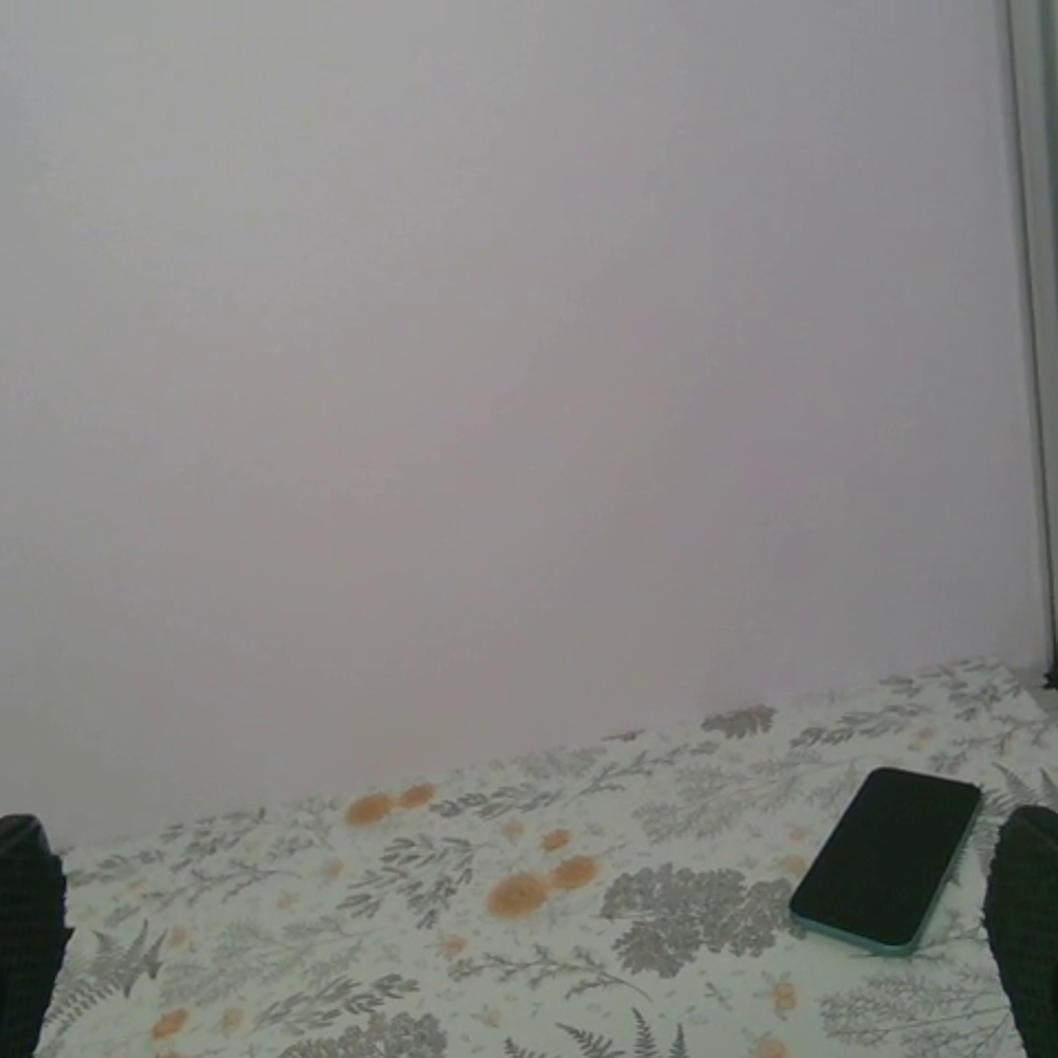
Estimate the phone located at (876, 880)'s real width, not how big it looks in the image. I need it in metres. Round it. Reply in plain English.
The phone located at (876, 880) is approximately 0.07 m in width.

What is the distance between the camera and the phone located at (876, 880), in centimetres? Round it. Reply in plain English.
Along the camera's viewing axis, the phone located at (876, 880) is 54 cm out.

